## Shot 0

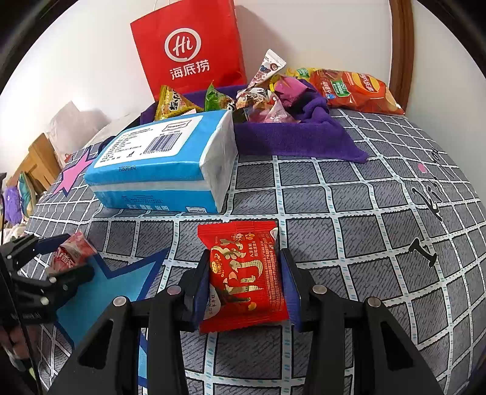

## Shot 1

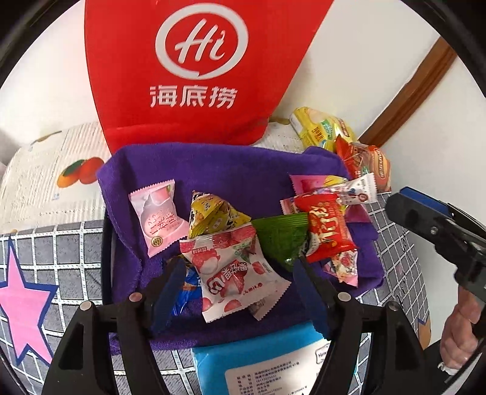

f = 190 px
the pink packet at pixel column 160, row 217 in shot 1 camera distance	0.17 m
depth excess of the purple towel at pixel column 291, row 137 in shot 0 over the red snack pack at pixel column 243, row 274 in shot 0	0.08 m
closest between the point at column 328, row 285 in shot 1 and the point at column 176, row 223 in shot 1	The point at column 328, row 285 in shot 1
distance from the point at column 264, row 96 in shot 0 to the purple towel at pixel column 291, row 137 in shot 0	0.07 m
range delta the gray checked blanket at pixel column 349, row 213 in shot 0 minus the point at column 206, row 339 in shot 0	0.05 m
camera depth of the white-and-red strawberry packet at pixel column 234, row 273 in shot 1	0.15 m
